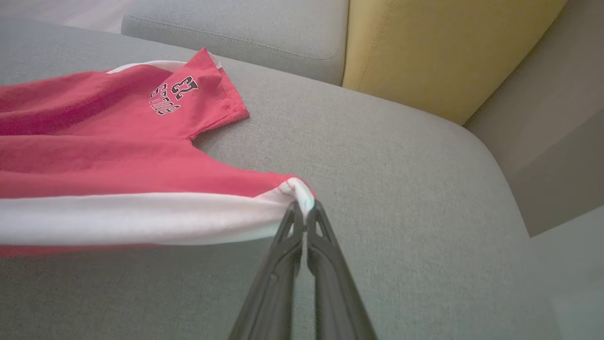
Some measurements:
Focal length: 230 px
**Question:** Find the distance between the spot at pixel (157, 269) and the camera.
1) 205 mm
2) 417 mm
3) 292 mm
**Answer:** 1

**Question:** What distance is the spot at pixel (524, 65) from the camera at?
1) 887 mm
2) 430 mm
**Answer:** 2

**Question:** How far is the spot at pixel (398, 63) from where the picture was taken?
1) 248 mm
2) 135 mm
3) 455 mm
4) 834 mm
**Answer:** 3

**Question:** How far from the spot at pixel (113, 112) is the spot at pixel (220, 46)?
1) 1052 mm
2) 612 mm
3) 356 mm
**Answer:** 3

